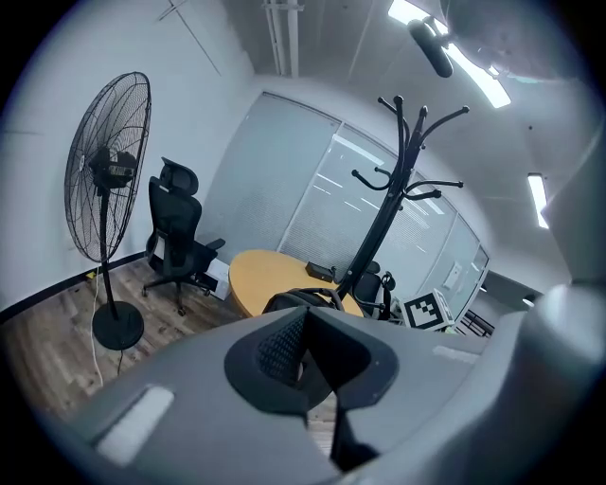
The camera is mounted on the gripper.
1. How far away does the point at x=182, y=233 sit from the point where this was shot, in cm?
74
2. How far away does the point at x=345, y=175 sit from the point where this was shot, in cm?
146
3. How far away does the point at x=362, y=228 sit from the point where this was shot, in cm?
157
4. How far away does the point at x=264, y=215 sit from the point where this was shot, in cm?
152
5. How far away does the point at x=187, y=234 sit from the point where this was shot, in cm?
75
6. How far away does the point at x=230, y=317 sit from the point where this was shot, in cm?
117
